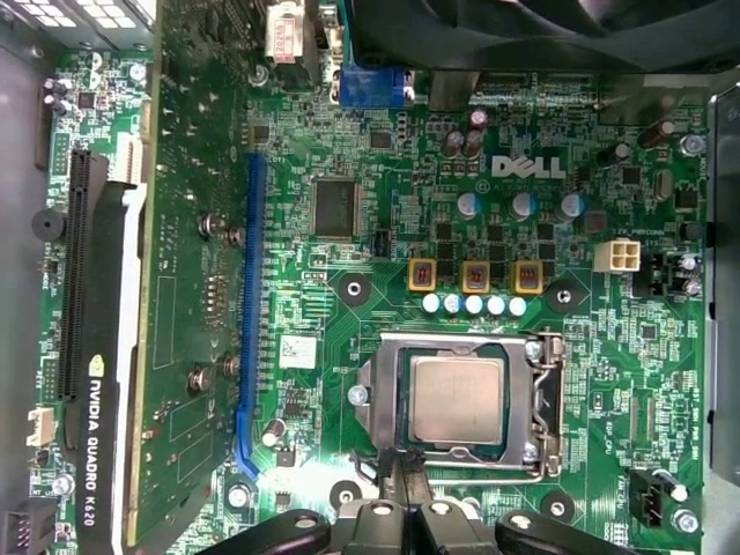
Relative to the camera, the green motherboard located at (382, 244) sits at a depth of 6.3 inches.
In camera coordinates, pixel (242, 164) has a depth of 5.9 inches.
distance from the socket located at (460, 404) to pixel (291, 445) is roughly 2.5 inches
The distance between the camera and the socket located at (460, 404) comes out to 6.3 inches.
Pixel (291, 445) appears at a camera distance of 6.5 inches.
